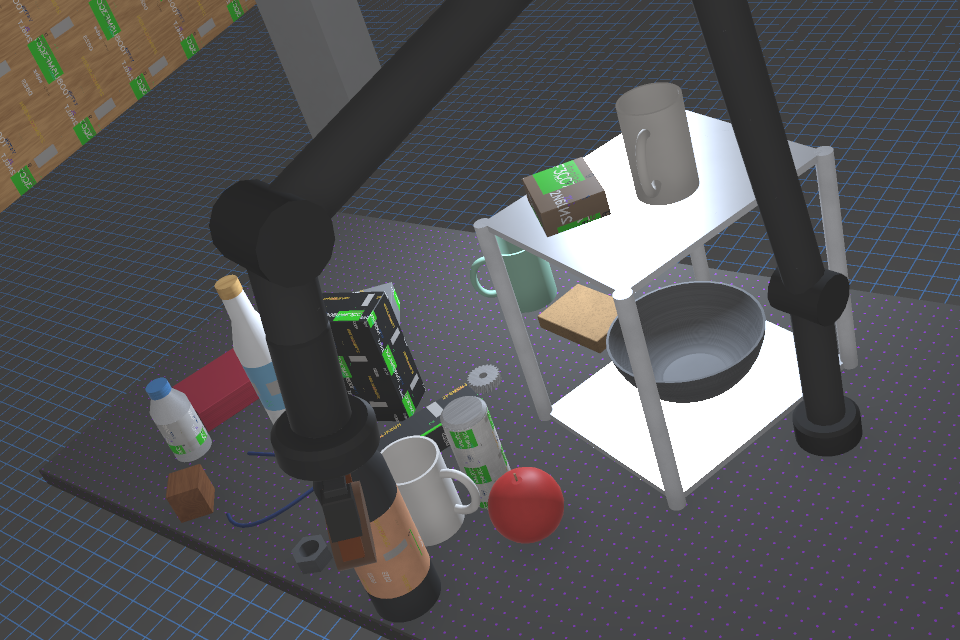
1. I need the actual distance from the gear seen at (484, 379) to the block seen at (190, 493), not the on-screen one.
0.39 metres
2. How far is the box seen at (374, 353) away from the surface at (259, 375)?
0.17 metres
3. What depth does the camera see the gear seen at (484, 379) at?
1.46 metres
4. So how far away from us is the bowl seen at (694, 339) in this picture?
1.40 metres
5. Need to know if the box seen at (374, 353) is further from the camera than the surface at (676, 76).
nope
